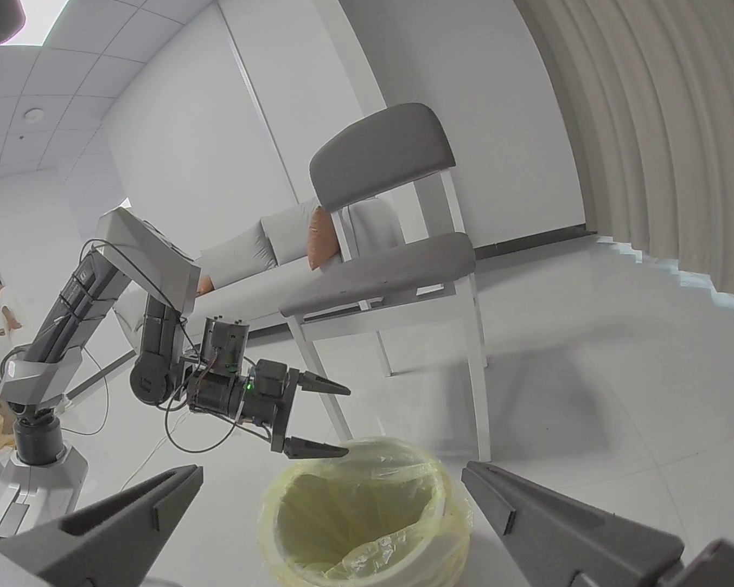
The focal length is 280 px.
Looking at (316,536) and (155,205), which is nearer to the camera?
(316,536)

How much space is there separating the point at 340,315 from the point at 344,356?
0.792m

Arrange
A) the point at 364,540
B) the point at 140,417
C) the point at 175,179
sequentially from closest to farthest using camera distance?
the point at 364,540 < the point at 140,417 < the point at 175,179

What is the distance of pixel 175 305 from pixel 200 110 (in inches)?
110.34

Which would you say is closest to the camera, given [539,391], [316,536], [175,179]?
[316,536]

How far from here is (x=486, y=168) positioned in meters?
1.769

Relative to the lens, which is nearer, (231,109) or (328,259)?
(328,259)

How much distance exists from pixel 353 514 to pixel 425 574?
0.581 ft

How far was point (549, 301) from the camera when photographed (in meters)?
1.108

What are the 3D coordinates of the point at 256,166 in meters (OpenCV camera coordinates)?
(-0.896, -1.101, 2.174)

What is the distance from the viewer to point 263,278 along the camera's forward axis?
1728 millimetres

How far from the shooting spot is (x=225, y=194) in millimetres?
2305

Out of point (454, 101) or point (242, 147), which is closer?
point (454, 101)

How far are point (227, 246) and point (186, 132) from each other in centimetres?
128.7

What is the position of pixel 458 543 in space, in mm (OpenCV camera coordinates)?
(108, 258, 223)

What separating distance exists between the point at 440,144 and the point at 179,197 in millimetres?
2751

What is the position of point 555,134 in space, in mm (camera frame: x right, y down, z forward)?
(1269, -1072, 1596)

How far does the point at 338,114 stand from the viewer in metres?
1.909

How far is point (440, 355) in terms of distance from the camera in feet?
3.302

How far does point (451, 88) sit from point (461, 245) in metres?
1.758

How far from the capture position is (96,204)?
381.7cm

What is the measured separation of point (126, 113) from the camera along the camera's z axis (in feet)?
7.189

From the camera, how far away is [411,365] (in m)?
1.007
